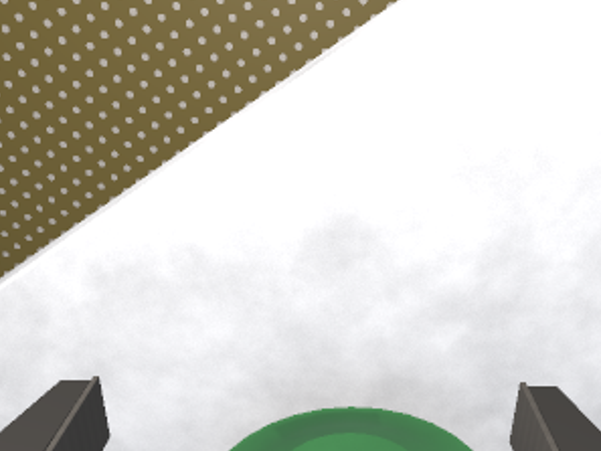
Based on this photo, what's the distance between the spot at pixel (476, 199) and the spot at pixel (452, 425) (mm)? No need to be exact. Reply in plain English.
It's about 146 mm.
What's the range from the camera to the spot at pixel (332, 269) (mm)? No need to be exact. Reply in plain English.
Somewhere near 284 mm.
How far back from the lens is the spot at pixel (371, 294) (mm)? No need to be exact. Reply in plain English.
I'd say 289 mm.
Estimate the camera's range to the spot at pixel (535, 132). [mm] No need to be exact. Reply in plain English.
I'd say 249 mm.
What's the difference between how far the spot at pixel (452, 425) is and how far the spot at pixel (476, 199) is from the camera (mm)? No need to be exact. Reply in plain English.
My estimate is 61 mm.
Could you work out the distance between the spot at pixel (535, 132) and the spot at pixel (332, 269) (mm)? No need to be exact. Reply in plain English.
Looks like 117 mm.
How far off is the spot at pixel (571, 124) from whoever took this picture (mm)? No need to be exact. Reply in plain English.
Approximately 246 mm.
